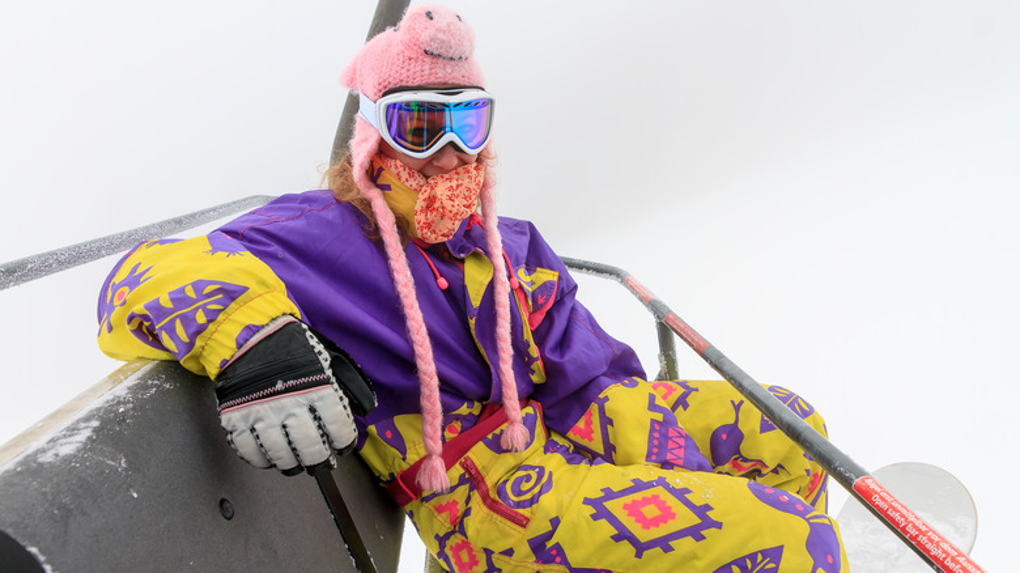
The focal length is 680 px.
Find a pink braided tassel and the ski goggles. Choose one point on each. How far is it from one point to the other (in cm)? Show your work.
Pink braided tassel: at (417, 339), depth ≈ 88.4 cm
Ski goggles: at (430, 119), depth ≈ 92.8 cm
Difference across the image ≈ 29.7 cm
Depth difference = 92.8 − 88.4 = 4.4 cm
Distance = √(difference across the image² + depth difference²) = √(29.7² + 4.4²) = 30.0 cm
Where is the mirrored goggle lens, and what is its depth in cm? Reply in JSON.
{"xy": [438, 123], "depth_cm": 93.2}
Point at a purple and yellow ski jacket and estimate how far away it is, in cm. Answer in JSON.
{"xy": [365, 305], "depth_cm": 90.6}
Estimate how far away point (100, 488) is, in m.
0.540
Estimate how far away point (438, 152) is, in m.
0.965
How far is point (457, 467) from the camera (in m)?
0.912
